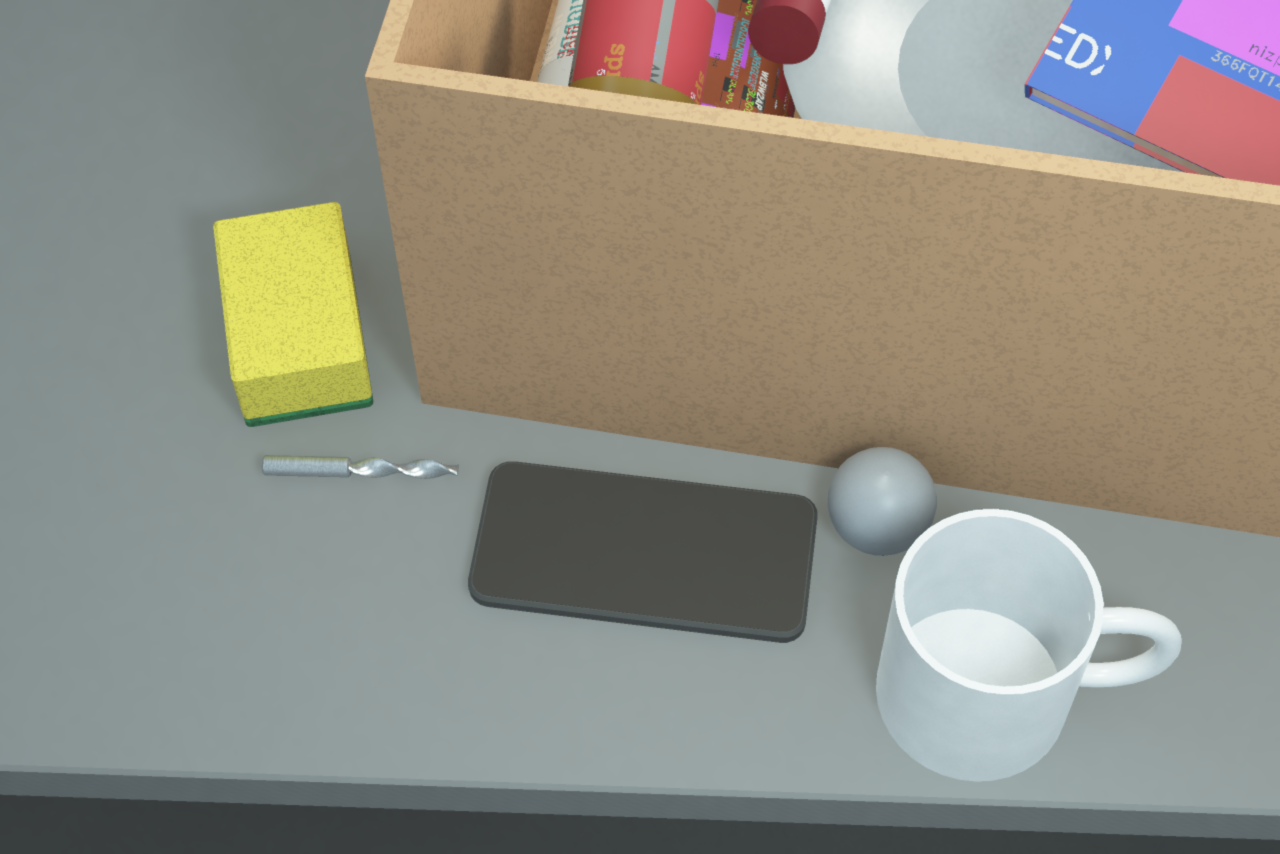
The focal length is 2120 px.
Can you tell how far point column 638, row 89 is from the camera?
[A] 83 centimeters [B] 11 centimeters [C] 43 centimeters [D] 22 centimeters
Answer: [A]
What distance is the ball at pixel column 881, row 501 from the camera at?
[A] 25 centimeters [B] 47 centimeters [C] 14 centimeters [D] 88 centimeters
Answer: [D]
Can you estimate how far point column 638, row 89 is from the mug at pixel column 1003, row 633?
[A] 5 centimeters [B] 9 centimeters [C] 16 centimeters [D] 27 centimeters
Answer: [D]
How far from the camera would you say the phone at pixel column 645, row 551 is?
[A] 91 centimeters [B] 179 centimeters
Answer: [A]
Estimate the camera's range to point column 905, row 587.
[A] 39 centimeters [B] 83 centimeters
Answer: [B]
